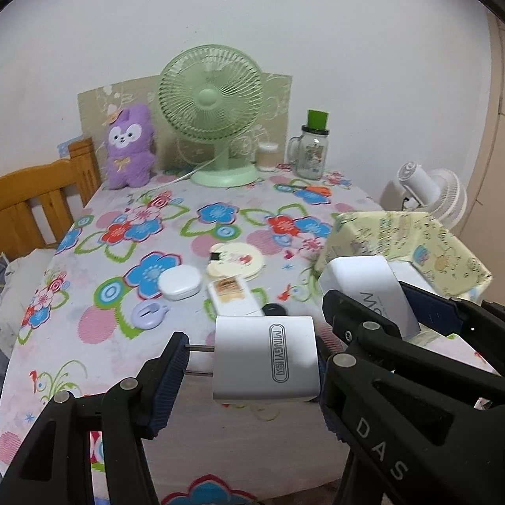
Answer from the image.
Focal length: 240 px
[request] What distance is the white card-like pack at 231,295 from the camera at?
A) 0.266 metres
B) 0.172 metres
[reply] A
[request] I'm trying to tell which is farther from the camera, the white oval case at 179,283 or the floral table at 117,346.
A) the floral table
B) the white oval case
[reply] B
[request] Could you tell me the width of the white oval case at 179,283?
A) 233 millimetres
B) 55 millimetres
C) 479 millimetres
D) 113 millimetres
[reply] B
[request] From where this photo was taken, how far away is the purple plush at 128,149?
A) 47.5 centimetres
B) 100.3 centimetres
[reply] A
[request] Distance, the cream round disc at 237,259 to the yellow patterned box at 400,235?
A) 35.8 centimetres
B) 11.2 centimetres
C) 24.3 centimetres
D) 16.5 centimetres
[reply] C
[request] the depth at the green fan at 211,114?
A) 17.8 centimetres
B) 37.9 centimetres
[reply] B
